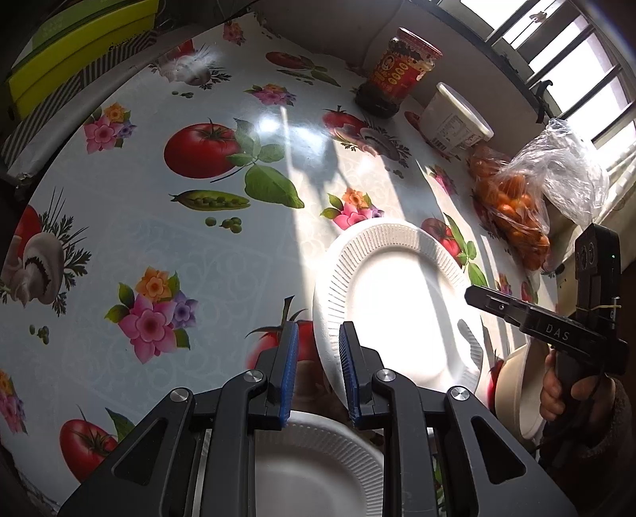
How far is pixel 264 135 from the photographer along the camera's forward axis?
7.78 inches

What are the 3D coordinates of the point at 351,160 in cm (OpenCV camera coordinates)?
(3.5, -10.6, 22.6)

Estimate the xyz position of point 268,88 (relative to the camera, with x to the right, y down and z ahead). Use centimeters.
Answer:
(-5.6, -21.1, 23.0)

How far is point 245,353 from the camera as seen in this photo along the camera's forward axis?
0.134 meters

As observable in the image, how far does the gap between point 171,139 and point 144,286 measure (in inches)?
5.07

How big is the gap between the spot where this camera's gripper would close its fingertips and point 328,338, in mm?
9

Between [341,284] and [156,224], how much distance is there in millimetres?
131

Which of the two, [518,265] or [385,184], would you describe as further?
[518,265]

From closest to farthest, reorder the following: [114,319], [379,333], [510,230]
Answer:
1. [114,319]
2. [379,333]
3. [510,230]

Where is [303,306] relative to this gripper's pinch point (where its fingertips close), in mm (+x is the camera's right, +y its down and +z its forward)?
(-8, -9, 26)

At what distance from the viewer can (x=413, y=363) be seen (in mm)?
167

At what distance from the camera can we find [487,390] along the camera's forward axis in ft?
0.639

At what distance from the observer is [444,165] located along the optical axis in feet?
1.033

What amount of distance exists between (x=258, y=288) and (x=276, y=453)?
0.104m

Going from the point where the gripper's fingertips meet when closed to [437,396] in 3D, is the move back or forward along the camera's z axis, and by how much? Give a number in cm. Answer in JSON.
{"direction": "back", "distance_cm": 6.0}

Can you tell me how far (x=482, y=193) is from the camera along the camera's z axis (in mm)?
302

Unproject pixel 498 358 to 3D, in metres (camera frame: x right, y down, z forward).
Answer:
(0.218, 0.109, 0.218)

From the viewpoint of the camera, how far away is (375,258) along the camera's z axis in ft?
0.608

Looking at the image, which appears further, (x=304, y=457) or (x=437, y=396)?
(x=304, y=457)

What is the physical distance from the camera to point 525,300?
11.46 inches

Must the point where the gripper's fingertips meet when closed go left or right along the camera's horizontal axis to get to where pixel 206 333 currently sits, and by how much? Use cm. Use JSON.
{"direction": "left", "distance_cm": 6.4}

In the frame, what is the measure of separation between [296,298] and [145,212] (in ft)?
0.400

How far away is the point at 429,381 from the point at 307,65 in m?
0.441

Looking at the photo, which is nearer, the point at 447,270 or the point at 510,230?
the point at 447,270

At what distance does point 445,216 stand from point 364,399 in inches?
9.94

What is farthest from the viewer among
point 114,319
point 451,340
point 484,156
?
point 484,156

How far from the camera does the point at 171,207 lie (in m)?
0.145
